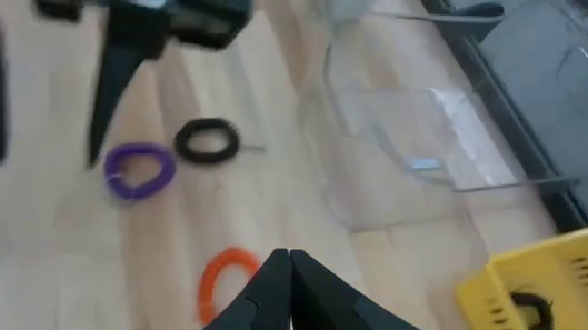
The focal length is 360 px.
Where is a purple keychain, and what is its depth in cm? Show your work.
Pixel: (128, 192)
Endpoints: (105, 174), (175, 168)
Apparent size = √((175 − 105)² + (174 − 168)²) = 70 px
Real size ≈ 5.2 cm
Distance from the camera = focal length × real size / apparent size = 360 × 5.2 / 70 = 26.7 cm
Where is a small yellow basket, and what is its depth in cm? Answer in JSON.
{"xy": [556, 270], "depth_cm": 32.2}
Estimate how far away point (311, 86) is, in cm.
36.1
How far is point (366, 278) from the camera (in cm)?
28.4
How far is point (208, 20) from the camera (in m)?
0.180
